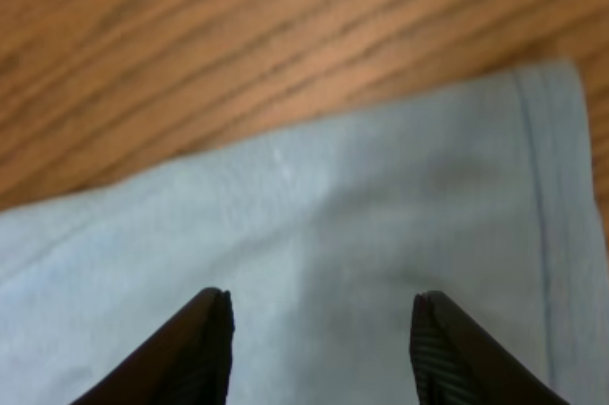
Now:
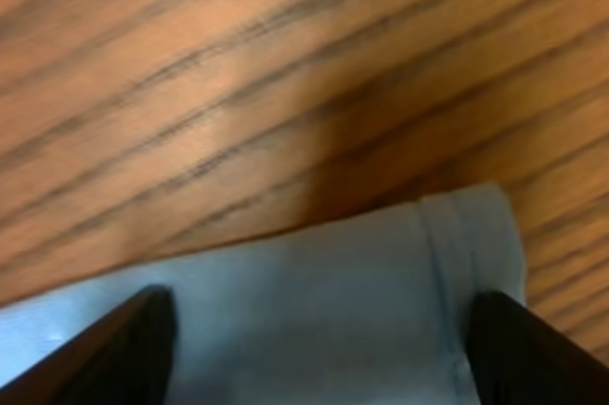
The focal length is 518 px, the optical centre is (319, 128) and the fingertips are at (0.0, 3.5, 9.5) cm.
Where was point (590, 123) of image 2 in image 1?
out of view
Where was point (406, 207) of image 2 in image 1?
[507, 76]
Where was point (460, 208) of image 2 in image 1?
[544, 77]
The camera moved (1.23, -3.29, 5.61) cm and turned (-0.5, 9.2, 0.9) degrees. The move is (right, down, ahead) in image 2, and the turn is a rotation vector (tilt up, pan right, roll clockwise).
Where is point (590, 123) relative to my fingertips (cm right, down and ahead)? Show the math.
In image 1: out of view, so can't triangulate
Depth by eye ~ 10.0 cm
Right of the camera = (x - centre x) * depth / focal length = (590 - 319) * 10.0 / 518 = 5.2 cm
Down from the camera = (y - centre y) * depth / focal length = (123 - 128) * 10.0 / 518 = -0.1 cm
Offset = (right, down, depth) - fingertips = (5.2, -0.1, 10.0) - (0.0, 3.5, 9.5) = (5.2, -3.6, 0.5) cm
Between the fingers? no
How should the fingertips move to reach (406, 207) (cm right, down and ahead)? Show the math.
In image 1: (507, 76)
Lens distortion: small
Without the rotation = (507, 76) rotated by (0.5, -9.2, -0.9) degrees = (417, 72)
Disparity in y = 72 - 207 = -135 px
Pixels from centre = 72 - 128 = -56 px
Depth = (focal length * move down - pixels from centre * move ahead) / disparity = (518 * (-3.29) - (-56) * 5.61) / (-135) = (-1704.22 - (-314.16)) / (-135) = -1390.06 / (-135) = 10.3 cm
Right of the camera = (x - centre x) * depth / focal length = (406 - 319) * 10.3 / 518 = 1.7 cm
Down from the camera = (y - centre y) * depth / focal length = (207 - 128) * 10.3 / 518 = 1.6 cm
Offset = (right, down, depth) - fingertips = (1.7, 1.6, 10.3) - (0.0, 3.5, 9.5) = (1.7, -1.9, 0.8) cm
Between the fingers? no
